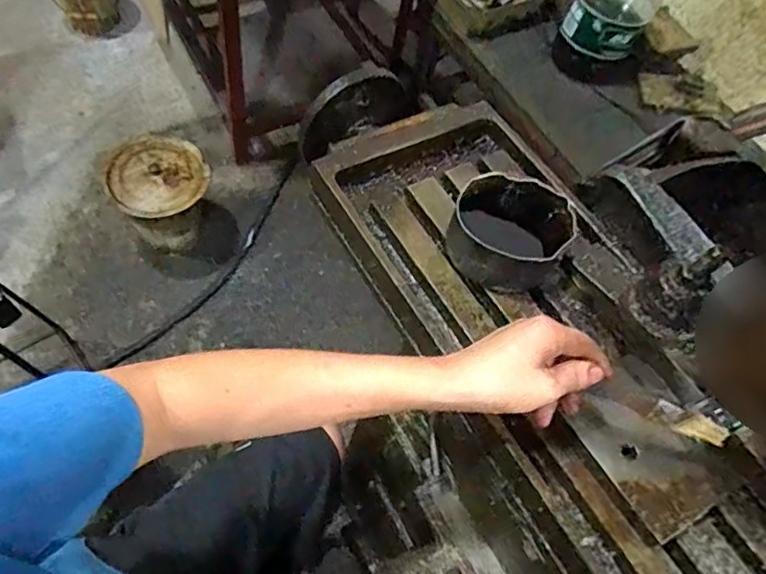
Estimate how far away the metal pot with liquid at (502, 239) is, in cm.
53.6
